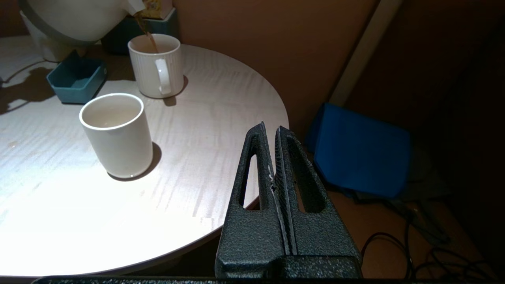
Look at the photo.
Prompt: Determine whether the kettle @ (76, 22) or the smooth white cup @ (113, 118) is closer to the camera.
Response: smooth white cup

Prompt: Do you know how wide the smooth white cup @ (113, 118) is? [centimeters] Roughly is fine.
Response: 7

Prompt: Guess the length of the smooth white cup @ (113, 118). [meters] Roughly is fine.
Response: 0.12

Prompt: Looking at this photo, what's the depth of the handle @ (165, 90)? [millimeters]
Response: 474

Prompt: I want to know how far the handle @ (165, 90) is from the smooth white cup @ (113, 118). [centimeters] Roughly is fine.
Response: 15

